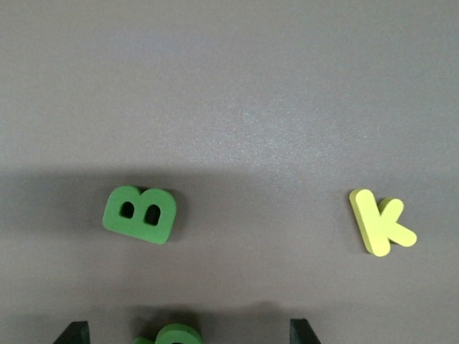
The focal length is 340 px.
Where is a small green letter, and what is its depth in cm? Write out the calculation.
Location: (143, 216)
Endpoints: (107, 202), (173, 220)
Size in the image = sqrt((173 - 107)^2 + (220 - 202)^2) = 68 px
True size ≈ 3.1 cm
Depth = focal length * true size / size in the image = 340 * 3.1 / 68 = 15.5 cm
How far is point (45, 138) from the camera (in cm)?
15.7
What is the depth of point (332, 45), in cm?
15.7
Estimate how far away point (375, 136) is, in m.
0.161
